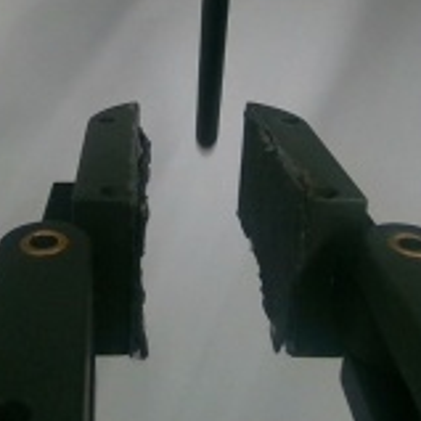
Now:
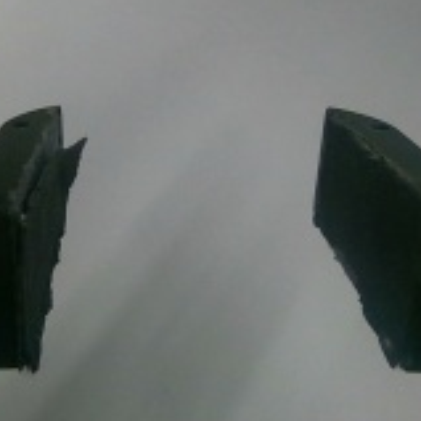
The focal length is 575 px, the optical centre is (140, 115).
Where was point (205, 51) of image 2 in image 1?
[23, 177]
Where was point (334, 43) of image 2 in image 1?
[177, 133]
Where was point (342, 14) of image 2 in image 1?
[185, 91]
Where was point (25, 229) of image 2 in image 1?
on the gripper
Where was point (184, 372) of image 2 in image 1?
out of view
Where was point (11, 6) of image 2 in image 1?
out of view
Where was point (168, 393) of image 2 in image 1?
out of view
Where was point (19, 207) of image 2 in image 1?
on the gripper
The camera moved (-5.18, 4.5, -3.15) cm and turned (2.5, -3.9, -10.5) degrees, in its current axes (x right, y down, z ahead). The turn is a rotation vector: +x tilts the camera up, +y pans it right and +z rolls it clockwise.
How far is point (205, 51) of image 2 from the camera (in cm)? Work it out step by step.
Same point in image 1: (23, 177)
Lens distortion: small
With the camera's turn undone = (23, 177) rotated by (-2.5, 3.9, 10.5) degrees = (51, 183)
Disparity in x = 51 − 205 = -154 px
Pixels from centre = 51 − 140 = -89 px
Depth = (focal length × move right − pixels from centre × move ahead) ÷ disparity = (575 × (-5.18) − (-89) × (-3.15)) ÷ (-154) = (-2978.5 − 280.35) ÷ (-154) = -3258.85 ÷ (-154) = 21.2 cm
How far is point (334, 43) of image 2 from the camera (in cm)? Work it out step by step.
Same point in image 1: (177, 133)
Lens distortion: small
With the camera's turn undone = (177, 133) rotated by (-2.5, 3.9, 10.5) degrees = (210, 168)
Disparity in y = 168 − 43 = 125 px
Pixels from centre = 168 − 115 = 53 px
Depth = (focal length × move down − pixels from centre × move ahead) ÷ disparity = (575 × 4.5 − 53 × (-3.15)) ÷ 125 = (2587.5 − (-166.95)) ÷ 125 = 2754.45 ÷ 125 = 22.0 cm
